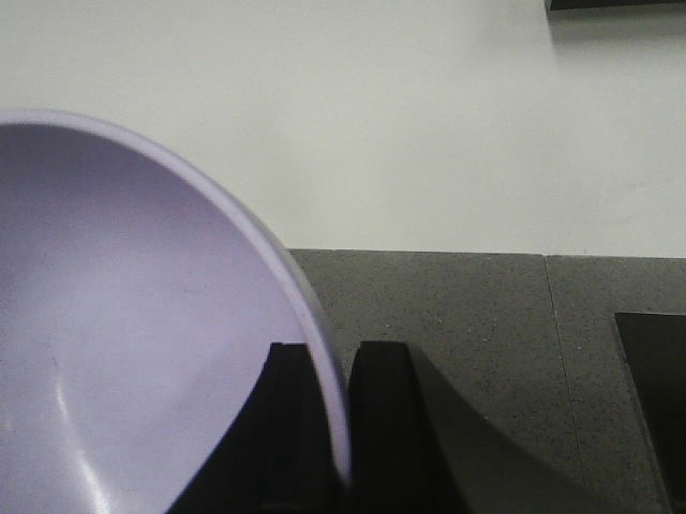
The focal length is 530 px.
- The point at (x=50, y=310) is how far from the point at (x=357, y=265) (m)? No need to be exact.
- 0.55 metres.
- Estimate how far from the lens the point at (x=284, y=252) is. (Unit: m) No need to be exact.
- 0.10 metres.
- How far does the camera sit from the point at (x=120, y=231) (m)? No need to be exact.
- 0.15 metres.
